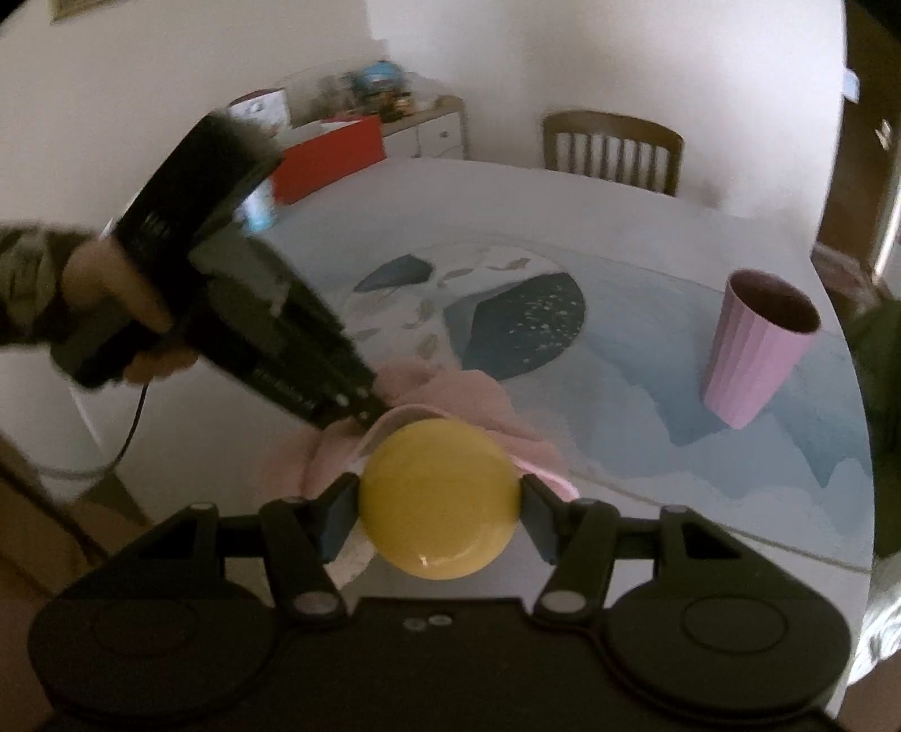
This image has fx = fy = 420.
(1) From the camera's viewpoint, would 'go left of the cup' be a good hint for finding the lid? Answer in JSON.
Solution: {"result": "yes"}
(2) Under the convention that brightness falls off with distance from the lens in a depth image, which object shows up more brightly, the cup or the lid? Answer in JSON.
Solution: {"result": "the lid"}
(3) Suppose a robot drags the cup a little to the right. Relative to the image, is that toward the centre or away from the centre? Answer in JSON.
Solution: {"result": "away from the centre"}
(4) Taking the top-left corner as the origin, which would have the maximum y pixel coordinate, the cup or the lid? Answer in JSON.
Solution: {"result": "the lid"}
